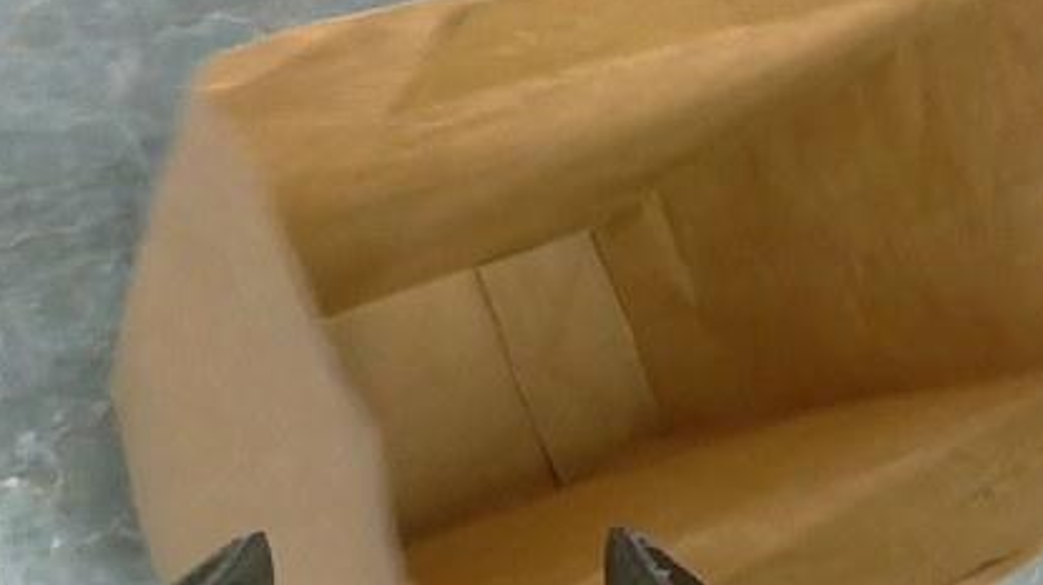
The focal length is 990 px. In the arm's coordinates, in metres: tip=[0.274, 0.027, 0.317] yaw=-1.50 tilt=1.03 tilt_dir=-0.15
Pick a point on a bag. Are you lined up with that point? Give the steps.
Bag: at (797, 252)
Going straight down, the gripper lands at: (204, 544)
Gap right in the picture ≈ 0.215 m
Gap up in the picture ≈ 0.117 m
Picture right, in the arm's axes = (cos(yaw), sin(yaw)) = (cos(-1.50), sin(-1.50)) = (0.071, -0.997)
Picture up, in the arm's axes = (-sin(yaw), cos(yaw)) = (0.997, 0.071)
Move = gap right × picture right + gap up × picture up = 0.215 × (0.071, -0.997) + 0.117 × (0.997, 0.071) = (0.132, -0.206) m
Goal = tip + move = (0.274, 0.027) + (0.132, -0.206) = (0.406, -0.179) m
Distance to move = √(0.132² + (-0.206)²) = 0.245 m
Lined up (within 0.02 m)? 0.245 ≥ 0.02, so no
